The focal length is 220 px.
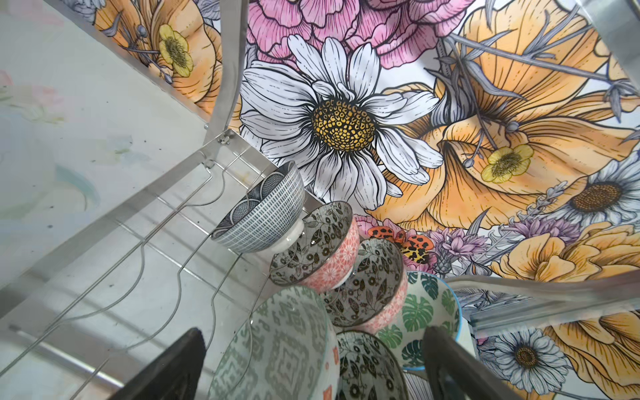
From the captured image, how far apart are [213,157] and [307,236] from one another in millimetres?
155

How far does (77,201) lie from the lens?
22.2 centimetres

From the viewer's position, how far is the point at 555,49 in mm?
255

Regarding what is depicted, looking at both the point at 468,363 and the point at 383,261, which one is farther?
the point at 383,261

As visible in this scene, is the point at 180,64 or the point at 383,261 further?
the point at 180,64

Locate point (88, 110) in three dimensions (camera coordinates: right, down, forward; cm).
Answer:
(-27.6, -11.8, 27.5)

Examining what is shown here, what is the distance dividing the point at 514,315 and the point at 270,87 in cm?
68.9

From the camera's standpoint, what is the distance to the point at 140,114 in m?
0.31

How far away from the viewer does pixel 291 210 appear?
0.693ft

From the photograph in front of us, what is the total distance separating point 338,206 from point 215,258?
15.9 cm

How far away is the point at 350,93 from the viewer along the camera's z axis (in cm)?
33.2

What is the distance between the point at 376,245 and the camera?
29.8cm

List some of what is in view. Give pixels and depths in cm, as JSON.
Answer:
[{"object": "green leaf bowl", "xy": [424, 305], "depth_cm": 31.3}, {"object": "grey-green geometric bowl", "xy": [277, 350], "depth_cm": 21.7}, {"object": "dark scale-patterned bowl", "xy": [260, 215], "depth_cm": 19.2}]

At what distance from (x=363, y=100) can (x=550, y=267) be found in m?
0.48

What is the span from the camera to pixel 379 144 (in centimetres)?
36.9

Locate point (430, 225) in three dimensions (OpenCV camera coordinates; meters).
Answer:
(0.232, 0.026, 0.445)

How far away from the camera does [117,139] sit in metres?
0.28

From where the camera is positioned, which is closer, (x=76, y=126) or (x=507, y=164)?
(x=76, y=126)
